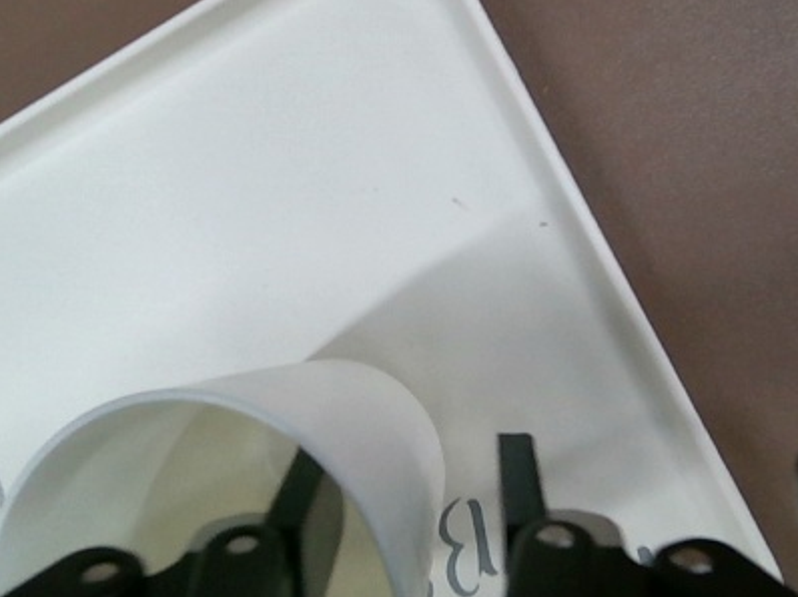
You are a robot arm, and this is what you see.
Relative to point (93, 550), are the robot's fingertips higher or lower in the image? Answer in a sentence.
In the image, the robot's fingertips appear higher than point (93, 550).
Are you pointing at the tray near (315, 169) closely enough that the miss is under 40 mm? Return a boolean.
false
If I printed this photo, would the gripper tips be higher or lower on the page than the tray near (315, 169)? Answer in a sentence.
The gripper tips are lower in the photo.
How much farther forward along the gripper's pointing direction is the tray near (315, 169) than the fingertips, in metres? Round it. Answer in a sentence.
Ignoring sideways offset, the tray near (315, 169) is ahead of the fingertips along the approach axis by 0.05 m.
